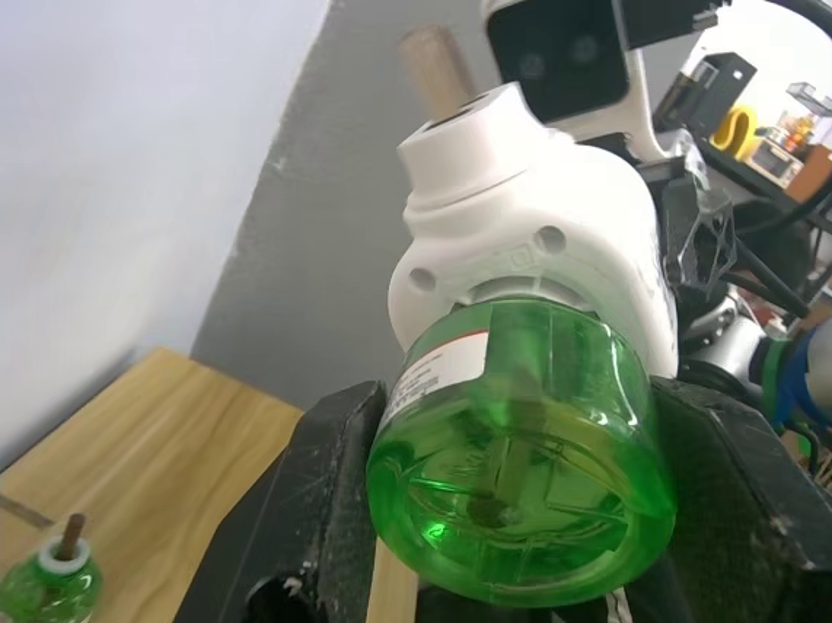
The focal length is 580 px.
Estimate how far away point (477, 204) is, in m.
0.102
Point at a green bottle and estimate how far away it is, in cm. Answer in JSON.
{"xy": [519, 483], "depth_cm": 8.1}
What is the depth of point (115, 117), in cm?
32.1
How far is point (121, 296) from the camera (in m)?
0.438
